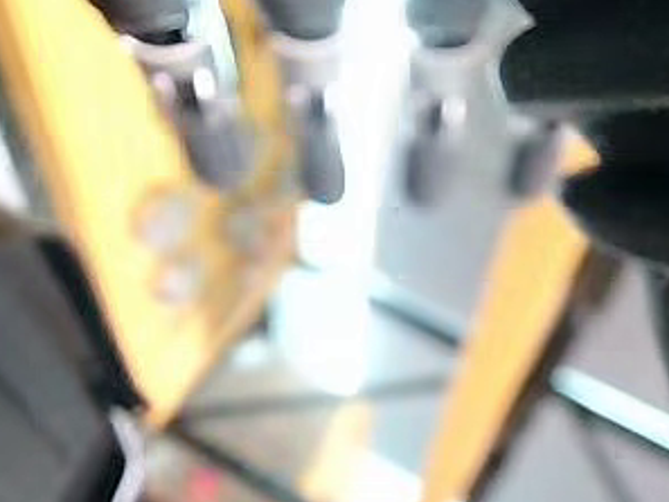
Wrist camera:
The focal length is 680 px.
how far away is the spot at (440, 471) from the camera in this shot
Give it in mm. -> Roughly 751 mm
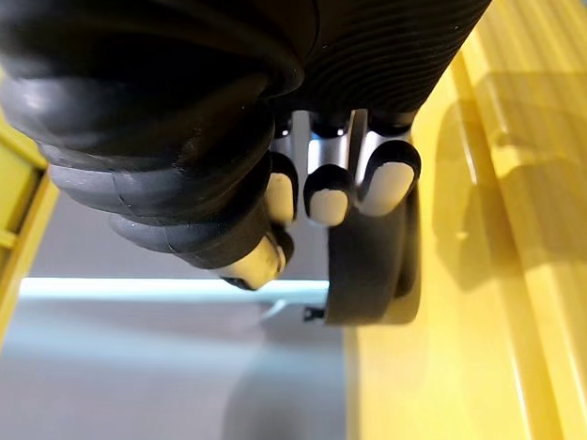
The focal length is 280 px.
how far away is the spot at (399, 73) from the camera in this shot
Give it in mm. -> Roughly 86 mm
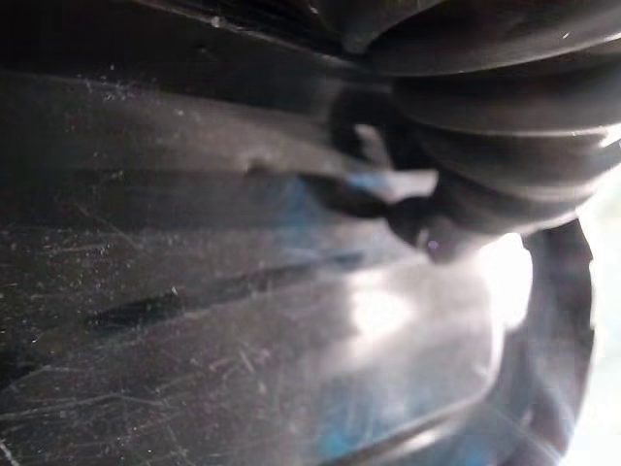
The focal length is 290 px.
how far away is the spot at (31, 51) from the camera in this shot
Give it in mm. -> Roughly 64 mm
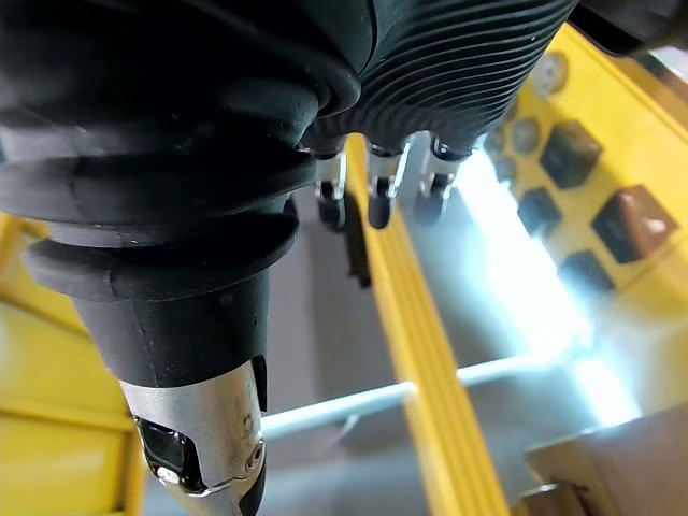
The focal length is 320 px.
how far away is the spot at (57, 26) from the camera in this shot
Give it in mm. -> Roughly 37 mm
